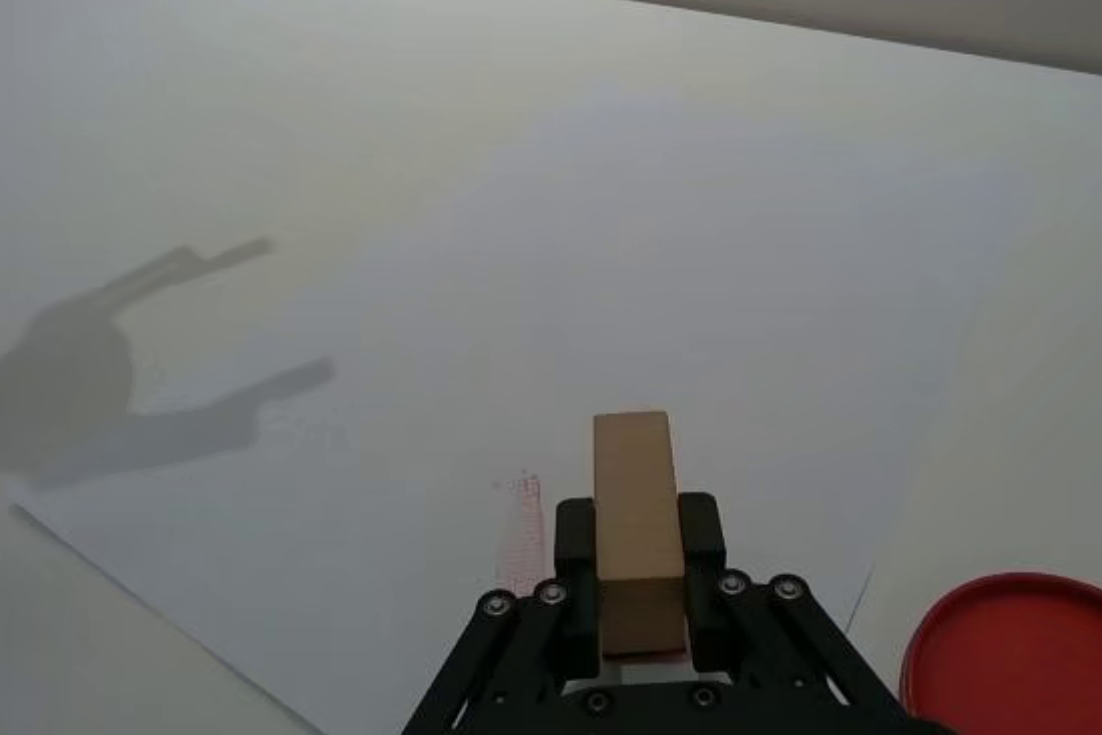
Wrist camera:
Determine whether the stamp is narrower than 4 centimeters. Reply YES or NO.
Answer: YES
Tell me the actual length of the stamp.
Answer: approximately 5.4 centimeters
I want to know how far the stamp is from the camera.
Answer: approximately 16.9 centimeters
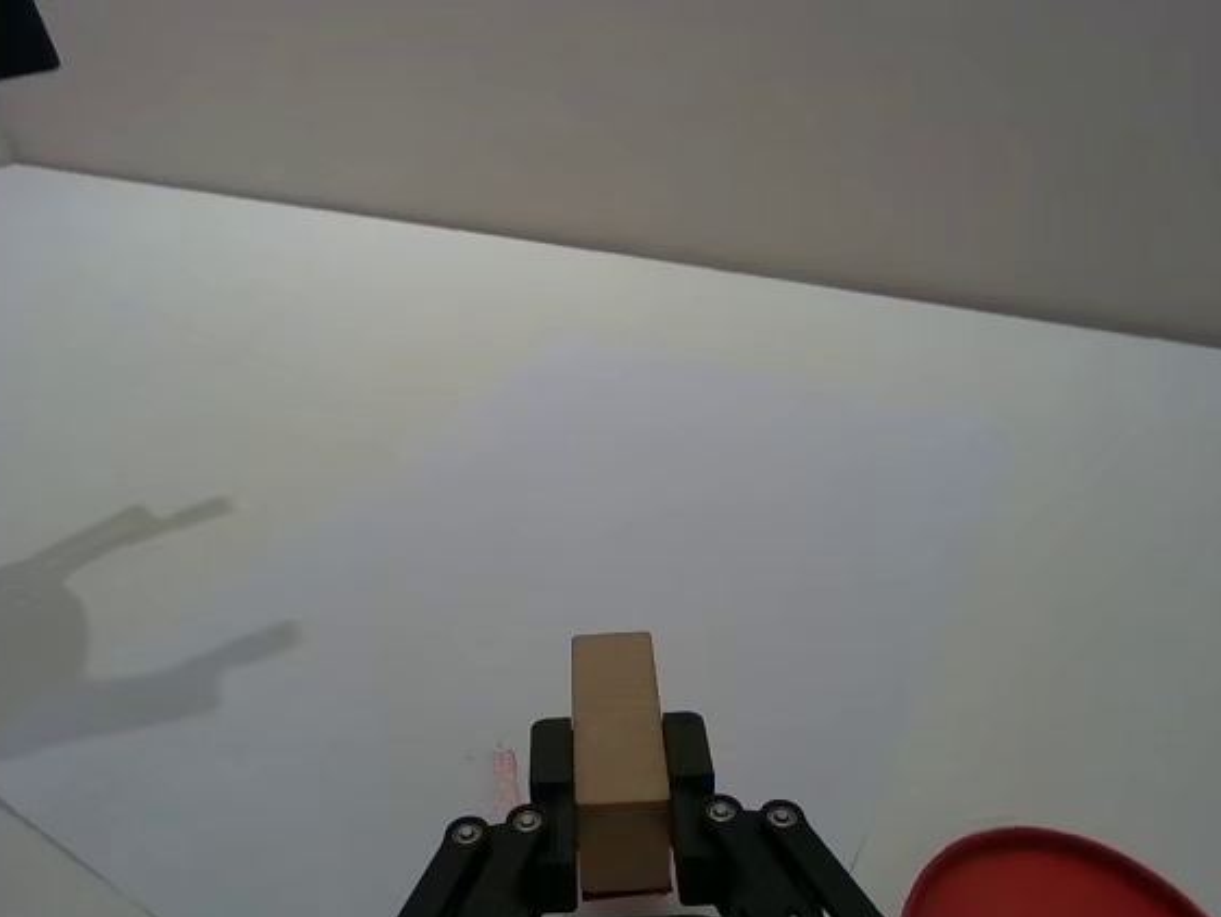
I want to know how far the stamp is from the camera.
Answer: approximately 16.6 centimeters
